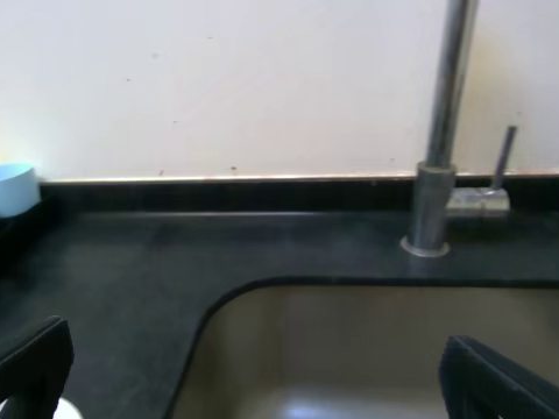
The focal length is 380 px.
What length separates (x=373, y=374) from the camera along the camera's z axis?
1.430 feet

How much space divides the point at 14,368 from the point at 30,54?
1.698 ft

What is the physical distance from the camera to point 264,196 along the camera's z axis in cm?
51.3

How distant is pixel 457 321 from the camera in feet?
1.325

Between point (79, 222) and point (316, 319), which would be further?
point (79, 222)

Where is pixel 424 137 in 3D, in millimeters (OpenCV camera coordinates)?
(180, -90, 489)

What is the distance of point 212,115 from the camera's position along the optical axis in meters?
0.485

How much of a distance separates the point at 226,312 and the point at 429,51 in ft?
1.204

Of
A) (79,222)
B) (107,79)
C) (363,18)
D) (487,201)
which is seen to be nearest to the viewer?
(487,201)

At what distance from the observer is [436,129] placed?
380 millimetres

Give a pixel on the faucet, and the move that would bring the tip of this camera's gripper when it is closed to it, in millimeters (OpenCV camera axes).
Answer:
[444, 128], offset (163, -113, 279)

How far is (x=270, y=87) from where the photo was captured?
47.0cm

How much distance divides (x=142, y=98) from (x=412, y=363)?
0.451 metres

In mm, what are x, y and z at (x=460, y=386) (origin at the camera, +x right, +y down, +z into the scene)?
(43, 42, 93)

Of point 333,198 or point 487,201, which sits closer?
point 487,201

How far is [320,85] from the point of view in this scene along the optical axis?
1.532ft

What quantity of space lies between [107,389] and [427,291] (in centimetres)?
30.7

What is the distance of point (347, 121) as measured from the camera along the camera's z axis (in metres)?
0.484
